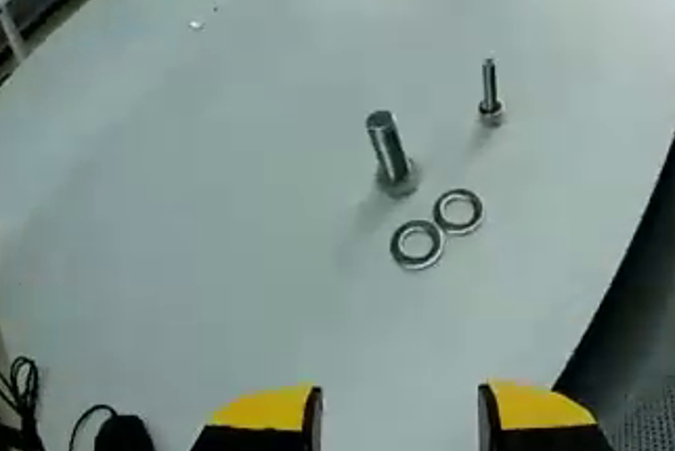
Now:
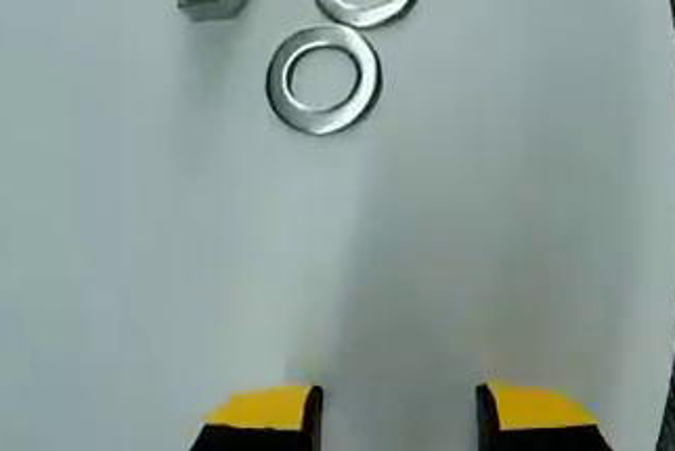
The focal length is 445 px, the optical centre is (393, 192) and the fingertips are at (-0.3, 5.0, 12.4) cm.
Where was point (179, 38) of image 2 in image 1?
[366, 196]
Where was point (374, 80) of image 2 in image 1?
[438, 255]
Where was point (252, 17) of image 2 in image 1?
[402, 203]
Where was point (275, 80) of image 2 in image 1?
[397, 237]
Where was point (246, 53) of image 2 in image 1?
[392, 219]
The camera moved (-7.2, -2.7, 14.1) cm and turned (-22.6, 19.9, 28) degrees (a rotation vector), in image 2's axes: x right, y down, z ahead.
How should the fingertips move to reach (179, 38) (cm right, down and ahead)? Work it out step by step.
Match in image 1: (366, 196)
Lens distortion: too large to triangulate
Depth by eye: about 14.0 cm
Right of the camera: about -7.7 cm
Down from the camera: about -5.5 cm
From the fingertips = (right, down, depth) - fingertips = (-7.7, -5.5, 14.0) - (-0.3, 5.0, 12.4) = (-7.4, -10.5, 1.6) cm
Would the fingertips close on that exact spot? no
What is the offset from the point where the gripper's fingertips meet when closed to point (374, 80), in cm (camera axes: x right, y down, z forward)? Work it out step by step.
Match in image 1: (438, 255)
Lens distortion: small
Without the rotation = (438, 255) rotated by (22.6, -19.9, -28) degrees = (266, 91)
Shift in x = 266 - 374 = -108 px
Pixels from centre = 266 - 393 = -127 px
Depth = (focal length * move right - pixels from centre * move ahead) / shift = (445 * (-7.2) - (-127) * 14.1) / (-108) = (-3204 - (-1790.7)) / (-108) = -1413.3 / (-108) = 13.1 cm
Right of the camera = (x - centre x) * depth / focal length = (374 - 393) * 13.1 / 445 = -0.6 cm
Down from the camera = (y - centre y) * depth / focal length = (80 - 192) * 13.1 / 445 = -3.3 cm
From the fingertips = (right, down, depth) - fingertips = (-0.6, -3.3, 13.1) - (-0.3, 5.0, 12.4) = (-0.3, -8.3, 0.7) cm
Would the fingertips close on that exact spot? no
